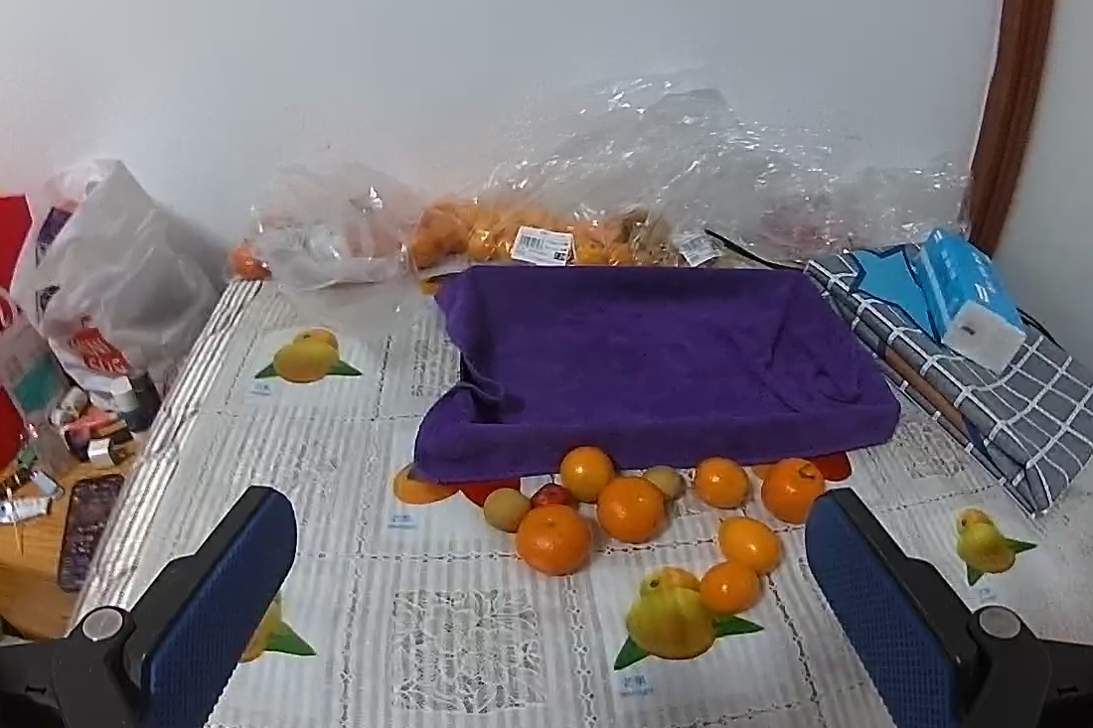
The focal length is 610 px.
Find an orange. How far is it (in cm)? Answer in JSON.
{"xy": [553, 536], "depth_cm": 32.0}
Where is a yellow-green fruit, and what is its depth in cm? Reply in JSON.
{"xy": [670, 621], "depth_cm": 30.4}
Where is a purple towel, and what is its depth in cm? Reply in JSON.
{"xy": [653, 365], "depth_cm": 49.1}
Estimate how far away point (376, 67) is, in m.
0.593
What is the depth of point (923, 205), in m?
0.693
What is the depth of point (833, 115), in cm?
67.3
